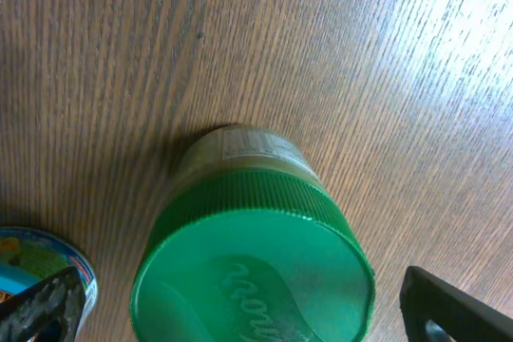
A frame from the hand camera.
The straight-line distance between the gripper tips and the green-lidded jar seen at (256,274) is 0.021 metres.
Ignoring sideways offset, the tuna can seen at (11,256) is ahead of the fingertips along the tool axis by 0.040 metres.
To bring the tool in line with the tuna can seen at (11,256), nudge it left.
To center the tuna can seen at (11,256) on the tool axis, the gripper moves 0.109 metres to the left and 0.024 metres down.
